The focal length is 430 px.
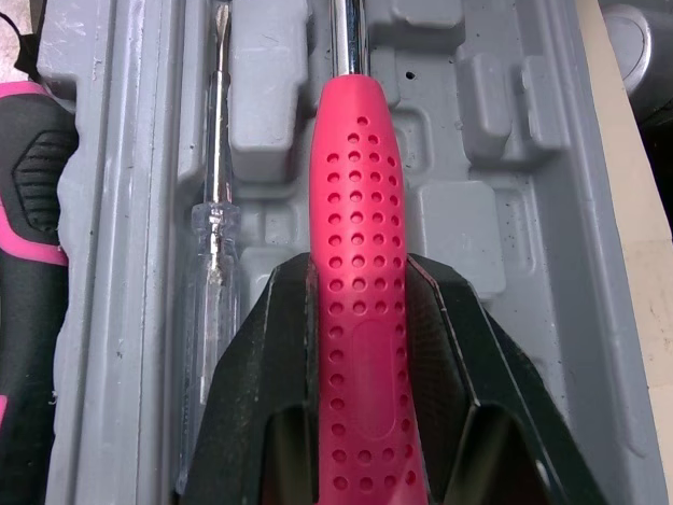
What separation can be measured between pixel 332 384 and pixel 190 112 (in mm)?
72

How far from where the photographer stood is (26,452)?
0.083 meters

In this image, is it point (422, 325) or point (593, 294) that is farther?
point (593, 294)

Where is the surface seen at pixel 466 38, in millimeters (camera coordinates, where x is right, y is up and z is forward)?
(40, 65, 128)

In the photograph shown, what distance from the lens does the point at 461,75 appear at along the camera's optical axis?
127 millimetres

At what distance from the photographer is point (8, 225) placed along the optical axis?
0.092 m

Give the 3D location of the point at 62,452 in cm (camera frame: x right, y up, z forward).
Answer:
(-5.4, -3.9, 8.2)

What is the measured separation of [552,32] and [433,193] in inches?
2.60

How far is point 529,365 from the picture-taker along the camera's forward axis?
63mm

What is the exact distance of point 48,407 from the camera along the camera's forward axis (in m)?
0.087

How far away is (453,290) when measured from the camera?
0.245ft

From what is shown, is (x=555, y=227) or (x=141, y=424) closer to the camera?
(x=141, y=424)

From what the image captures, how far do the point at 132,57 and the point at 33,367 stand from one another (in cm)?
7.4

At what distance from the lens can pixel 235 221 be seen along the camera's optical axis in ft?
0.338

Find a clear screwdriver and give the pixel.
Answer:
[214,215]

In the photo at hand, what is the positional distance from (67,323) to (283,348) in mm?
55

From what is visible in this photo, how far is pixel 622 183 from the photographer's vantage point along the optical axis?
136mm
